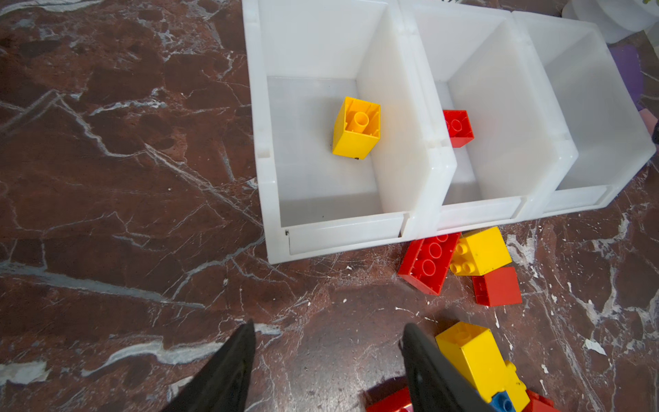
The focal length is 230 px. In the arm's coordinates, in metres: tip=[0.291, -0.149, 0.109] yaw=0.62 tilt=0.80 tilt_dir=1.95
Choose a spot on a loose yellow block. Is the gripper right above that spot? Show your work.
Loose yellow block: pixel (471, 357)
Where the gripper would land: (298, 308)
Gap right in the image ≈ 0.130 m
Gap up in the image ≈ -0.031 m
Image right, in the arm's axes = (cos(yaw), sin(yaw)) = (cos(0.62), sin(0.62)) = (0.814, 0.581)
Image up, in the arm's axes = (-sin(yaw), cos(yaw)) = (-0.581, 0.814)
Move = gap right × image right + gap up × image up = 0.130 × (0.814, 0.581) + (-0.031) × (-0.581, 0.814) = (0.124, 0.050) m
Goal = tip + move = (0.291, -0.149) + (0.124, 0.050) = (0.415, -0.099) m
Length of the move = √(0.124² + 0.050²) = 0.134 m
Lined up (within 0.02 m)? 0.134 ≥ 0.02, so no
